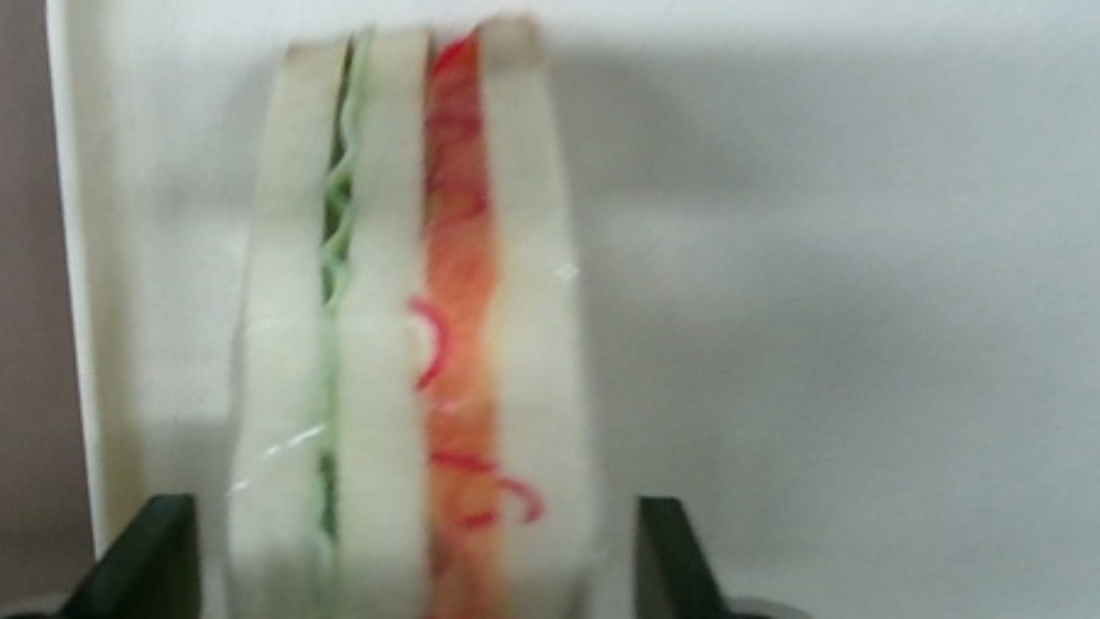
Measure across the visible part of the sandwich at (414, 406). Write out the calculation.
Actual size ≈ 5.0 cm
Edge pixels: (235, 403), (587, 410)
Size in the image = √((587 − 235)² + (410 − 403)²) = 352 px
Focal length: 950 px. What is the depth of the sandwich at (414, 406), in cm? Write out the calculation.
Distance = focal length × actual size / size in the image = 950 × 5.0 / 352 = 13.5 cm
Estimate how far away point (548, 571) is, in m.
0.126
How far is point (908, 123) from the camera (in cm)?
18.3
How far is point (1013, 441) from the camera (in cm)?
20.3
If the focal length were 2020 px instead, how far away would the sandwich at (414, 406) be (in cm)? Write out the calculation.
Distance = focal length × actual size / size in the image = 2020 × 5.0 / 352 = 28.7 cm
